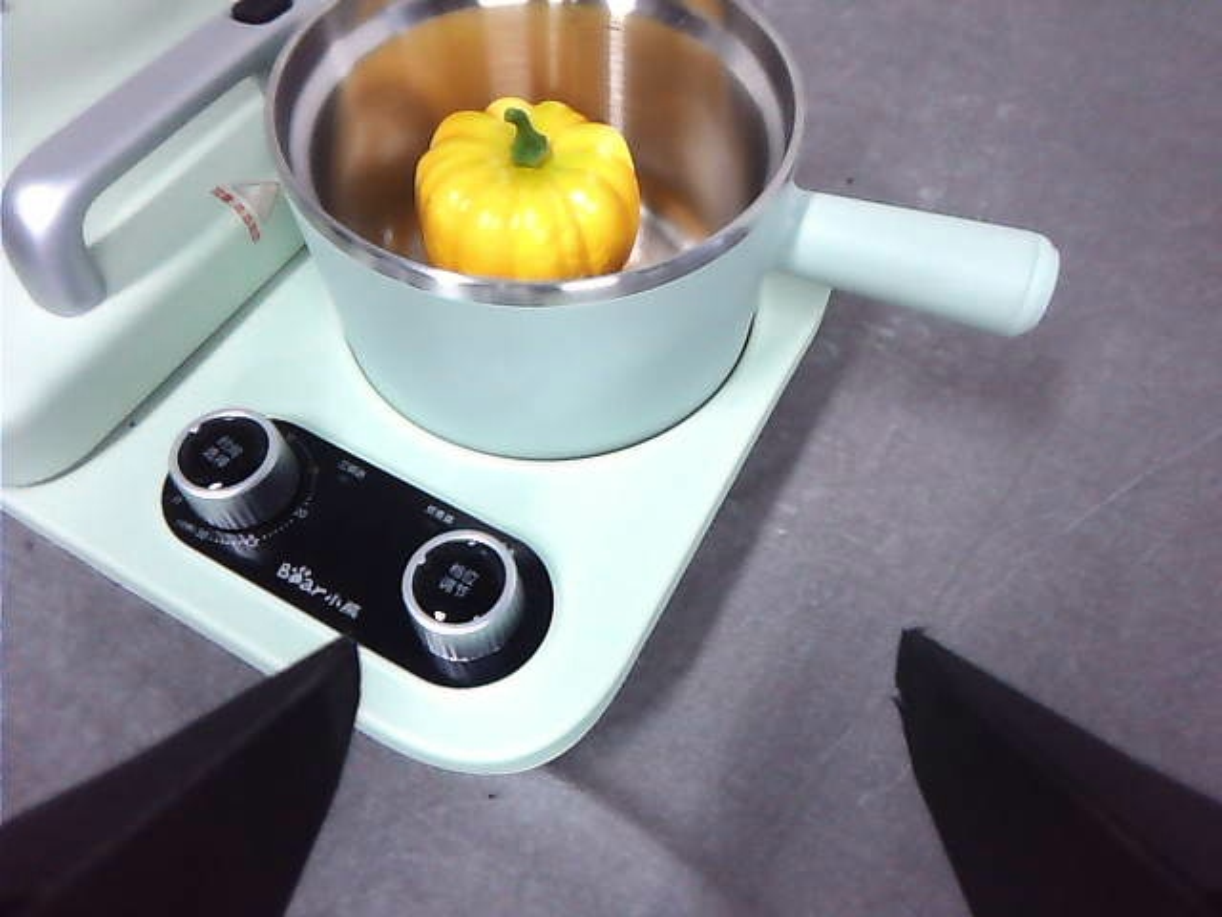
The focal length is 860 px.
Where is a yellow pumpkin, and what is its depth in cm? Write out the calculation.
Location: (527, 195)
Opposite edges: (415, 189), (638, 189)
Apparent size = 638 − 415 = 223 px
Physical size ≈ 7.6 cm
Depth = focal length × physical size / apparent size = 860 × 7.6 / 223 = 29.3 cm
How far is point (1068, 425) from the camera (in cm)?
37.1
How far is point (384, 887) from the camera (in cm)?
27.1
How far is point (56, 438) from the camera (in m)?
0.270
